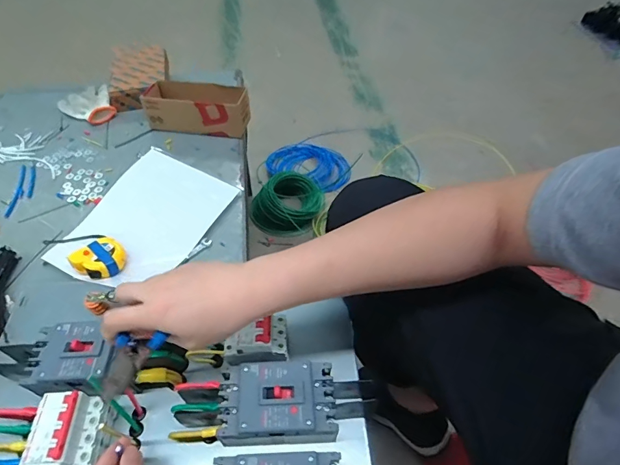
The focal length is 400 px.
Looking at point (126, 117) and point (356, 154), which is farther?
point (356, 154)

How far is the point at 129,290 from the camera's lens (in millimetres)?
396

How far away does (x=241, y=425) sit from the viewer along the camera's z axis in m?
0.417

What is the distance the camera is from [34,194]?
2.583 feet

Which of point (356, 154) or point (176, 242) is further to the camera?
point (356, 154)

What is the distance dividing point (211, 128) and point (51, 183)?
0.359 m

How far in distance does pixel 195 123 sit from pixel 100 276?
1.401ft

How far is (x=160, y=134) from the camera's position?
0.897 m

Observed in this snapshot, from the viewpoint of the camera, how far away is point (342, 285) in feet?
1.296

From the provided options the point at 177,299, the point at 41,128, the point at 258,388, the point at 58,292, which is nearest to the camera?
the point at 177,299

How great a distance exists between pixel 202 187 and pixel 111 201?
0.554 feet

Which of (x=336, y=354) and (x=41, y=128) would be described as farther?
(x=41, y=128)

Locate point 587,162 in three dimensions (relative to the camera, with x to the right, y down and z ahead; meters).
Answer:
(0.229, -0.058, 0.350)

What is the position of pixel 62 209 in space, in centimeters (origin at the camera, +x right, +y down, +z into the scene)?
(-48.8, -4.5, 75.0)

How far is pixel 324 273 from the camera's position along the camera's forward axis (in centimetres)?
39.0

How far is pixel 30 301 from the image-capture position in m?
0.590

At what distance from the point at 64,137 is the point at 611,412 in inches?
42.11

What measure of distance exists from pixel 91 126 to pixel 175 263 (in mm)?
525

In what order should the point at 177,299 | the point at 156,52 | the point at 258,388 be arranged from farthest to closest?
the point at 156,52
the point at 258,388
the point at 177,299

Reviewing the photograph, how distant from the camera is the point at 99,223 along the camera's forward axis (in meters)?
0.679

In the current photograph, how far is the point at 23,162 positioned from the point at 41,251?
0.325 m

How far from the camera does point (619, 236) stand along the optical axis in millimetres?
303

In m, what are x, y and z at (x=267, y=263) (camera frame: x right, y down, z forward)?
(-0.043, 0.031, 0.394)
